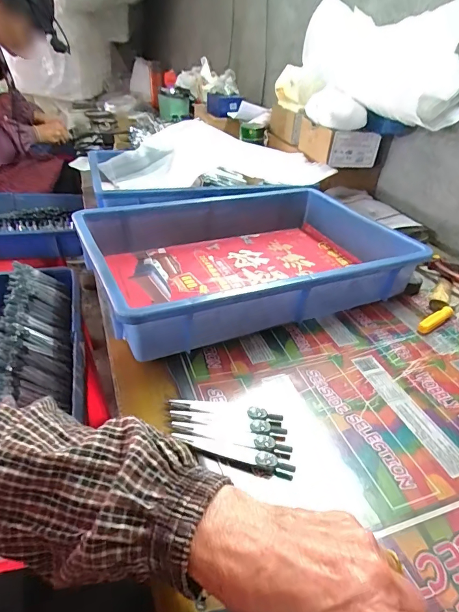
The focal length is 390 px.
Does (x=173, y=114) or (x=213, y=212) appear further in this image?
(x=173, y=114)

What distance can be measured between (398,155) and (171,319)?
65.5 centimetres

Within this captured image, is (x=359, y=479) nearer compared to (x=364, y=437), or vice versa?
(x=359, y=479)

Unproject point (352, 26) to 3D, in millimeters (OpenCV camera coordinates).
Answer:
(261, -592, 819)

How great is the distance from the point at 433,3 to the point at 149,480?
848 millimetres

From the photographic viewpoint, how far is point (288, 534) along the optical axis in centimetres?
20.3

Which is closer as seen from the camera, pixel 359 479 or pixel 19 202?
pixel 359 479

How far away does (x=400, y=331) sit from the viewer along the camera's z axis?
50.5cm

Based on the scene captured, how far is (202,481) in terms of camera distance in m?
0.225

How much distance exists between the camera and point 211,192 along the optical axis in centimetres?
68.2

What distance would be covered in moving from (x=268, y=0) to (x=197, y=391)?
4.025 ft

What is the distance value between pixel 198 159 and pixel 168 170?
0.076 meters

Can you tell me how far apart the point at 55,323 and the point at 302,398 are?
1.529 ft

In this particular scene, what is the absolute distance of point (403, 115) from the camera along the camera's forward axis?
0.628 meters

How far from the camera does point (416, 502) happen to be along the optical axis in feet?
1.025

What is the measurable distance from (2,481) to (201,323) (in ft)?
0.730

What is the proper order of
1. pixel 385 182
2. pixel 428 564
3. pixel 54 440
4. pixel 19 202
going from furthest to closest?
pixel 19 202, pixel 385 182, pixel 428 564, pixel 54 440

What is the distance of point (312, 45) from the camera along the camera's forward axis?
2.820 feet

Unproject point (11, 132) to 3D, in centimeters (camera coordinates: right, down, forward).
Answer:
(-69.7, -55.4, 123.5)

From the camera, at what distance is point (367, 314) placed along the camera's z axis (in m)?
0.532

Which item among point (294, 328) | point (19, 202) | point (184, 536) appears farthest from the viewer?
point (19, 202)

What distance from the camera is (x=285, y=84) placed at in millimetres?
921

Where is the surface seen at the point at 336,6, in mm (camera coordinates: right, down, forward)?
(222, -623, 802)
